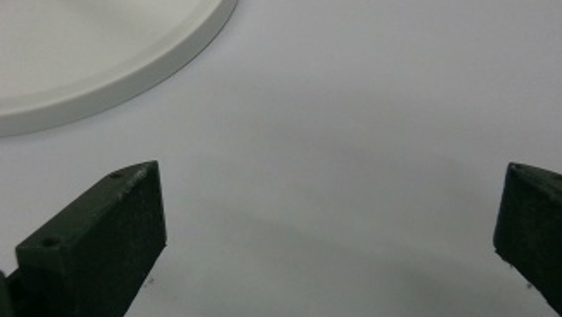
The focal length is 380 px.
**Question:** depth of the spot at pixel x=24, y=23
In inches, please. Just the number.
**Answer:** 6.8

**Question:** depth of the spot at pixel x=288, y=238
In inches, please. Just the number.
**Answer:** 4.6

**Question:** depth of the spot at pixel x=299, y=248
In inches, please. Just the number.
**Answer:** 4.5

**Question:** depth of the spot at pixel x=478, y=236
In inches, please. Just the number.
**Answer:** 4.5

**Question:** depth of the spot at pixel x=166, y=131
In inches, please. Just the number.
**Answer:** 5.6

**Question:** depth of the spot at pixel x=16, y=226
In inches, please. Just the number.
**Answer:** 4.9

